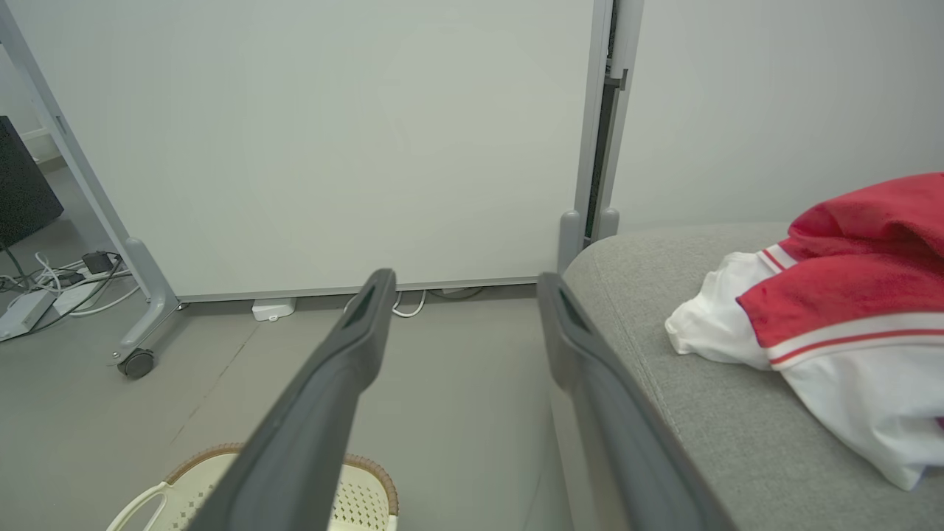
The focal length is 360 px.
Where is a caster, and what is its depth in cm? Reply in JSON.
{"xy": [136, 366], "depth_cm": 73.5}
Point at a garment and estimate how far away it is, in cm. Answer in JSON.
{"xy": [837, 293], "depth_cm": 21.1}
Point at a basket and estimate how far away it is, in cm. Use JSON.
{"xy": [365, 509], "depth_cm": 44.8}
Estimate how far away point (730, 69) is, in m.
0.59
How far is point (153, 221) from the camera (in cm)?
74.6
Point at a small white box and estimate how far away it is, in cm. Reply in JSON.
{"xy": [270, 308], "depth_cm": 88.0}
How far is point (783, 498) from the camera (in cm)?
18.5
